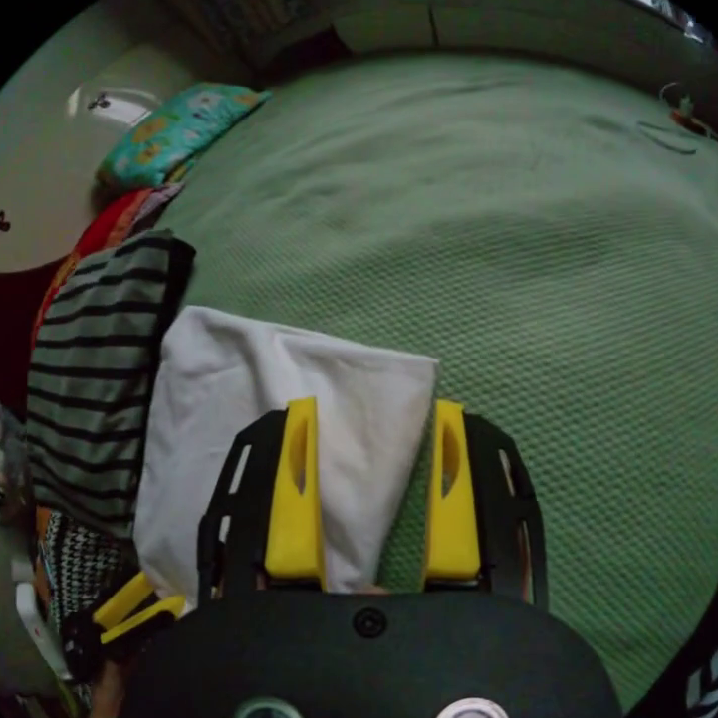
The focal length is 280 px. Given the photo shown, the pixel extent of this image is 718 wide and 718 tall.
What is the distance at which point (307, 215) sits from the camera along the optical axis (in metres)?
0.353

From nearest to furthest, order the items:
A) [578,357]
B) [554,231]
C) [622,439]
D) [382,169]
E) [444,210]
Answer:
[622,439] → [578,357] → [554,231] → [444,210] → [382,169]

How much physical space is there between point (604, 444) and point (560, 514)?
66 millimetres

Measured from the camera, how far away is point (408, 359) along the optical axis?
23.2 centimetres

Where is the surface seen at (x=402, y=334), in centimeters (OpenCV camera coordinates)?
(4.0, -2.4, 25.6)

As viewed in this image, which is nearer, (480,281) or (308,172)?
(480,281)

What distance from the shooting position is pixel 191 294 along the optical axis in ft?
1.325

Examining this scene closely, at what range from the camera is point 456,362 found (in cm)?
22.8

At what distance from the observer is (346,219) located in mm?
326

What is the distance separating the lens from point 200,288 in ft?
1.306

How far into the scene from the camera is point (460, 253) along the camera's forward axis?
0.871ft

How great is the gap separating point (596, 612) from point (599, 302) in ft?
0.889

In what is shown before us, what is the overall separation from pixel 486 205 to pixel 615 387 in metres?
0.232

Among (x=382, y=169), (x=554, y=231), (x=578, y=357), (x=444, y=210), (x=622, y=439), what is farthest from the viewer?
(x=382, y=169)

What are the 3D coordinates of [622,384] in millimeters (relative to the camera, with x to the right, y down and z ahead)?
(215, 10, 164)

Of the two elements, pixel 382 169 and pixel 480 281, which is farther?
pixel 382 169

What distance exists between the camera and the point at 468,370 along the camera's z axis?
0.223 m

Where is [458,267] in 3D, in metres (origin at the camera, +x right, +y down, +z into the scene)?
(0.096, -0.093, 0.261)

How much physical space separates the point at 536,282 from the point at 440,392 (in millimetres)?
143

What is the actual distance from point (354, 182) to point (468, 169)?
0.506ft

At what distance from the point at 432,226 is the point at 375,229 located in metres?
0.064

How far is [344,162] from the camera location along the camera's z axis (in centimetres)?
39.9

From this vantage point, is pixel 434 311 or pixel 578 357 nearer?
pixel 578 357
